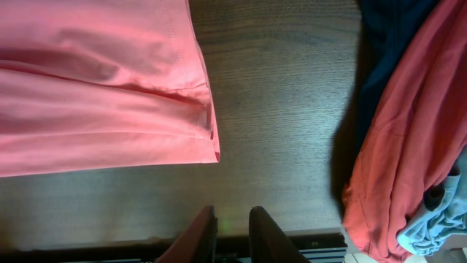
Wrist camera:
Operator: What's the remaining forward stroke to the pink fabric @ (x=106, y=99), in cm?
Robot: 17.1
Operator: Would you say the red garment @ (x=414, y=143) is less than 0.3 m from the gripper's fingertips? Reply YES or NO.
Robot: YES.
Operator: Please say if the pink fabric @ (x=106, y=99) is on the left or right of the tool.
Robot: left
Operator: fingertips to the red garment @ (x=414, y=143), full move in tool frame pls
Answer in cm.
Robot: right: 17.6, then down: 3.4, then forward: 13.1
